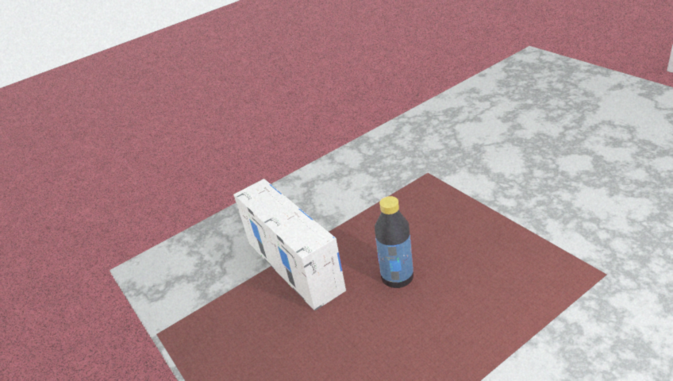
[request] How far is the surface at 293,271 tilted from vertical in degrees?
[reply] about 0 deg
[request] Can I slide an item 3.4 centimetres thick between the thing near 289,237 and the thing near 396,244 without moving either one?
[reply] yes
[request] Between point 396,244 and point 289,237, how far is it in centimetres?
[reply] about 18.0 centimetres
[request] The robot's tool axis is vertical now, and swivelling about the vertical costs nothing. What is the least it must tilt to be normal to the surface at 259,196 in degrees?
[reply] about 0 deg
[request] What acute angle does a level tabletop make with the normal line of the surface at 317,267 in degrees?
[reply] about 0 deg
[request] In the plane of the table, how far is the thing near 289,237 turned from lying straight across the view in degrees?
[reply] about 54 deg
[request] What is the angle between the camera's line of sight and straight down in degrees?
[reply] about 53 deg
